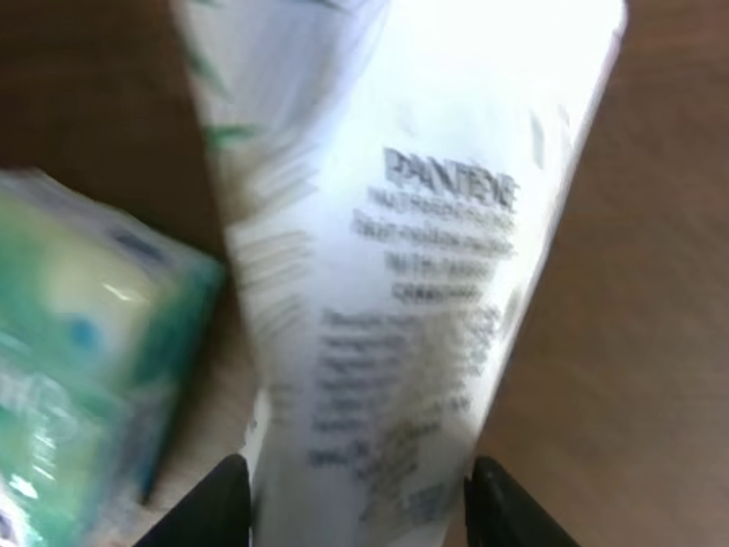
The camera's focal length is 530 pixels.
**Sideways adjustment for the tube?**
right 1.5 centimetres

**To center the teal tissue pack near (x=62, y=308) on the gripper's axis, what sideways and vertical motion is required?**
left 5.5 centimetres, up 2.7 centimetres

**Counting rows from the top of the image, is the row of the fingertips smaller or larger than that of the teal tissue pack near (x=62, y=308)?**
larger

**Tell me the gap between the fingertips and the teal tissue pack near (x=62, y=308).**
6.3 centimetres

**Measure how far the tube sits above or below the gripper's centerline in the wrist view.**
up 6.5 centimetres

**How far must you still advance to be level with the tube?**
2.3 centimetres

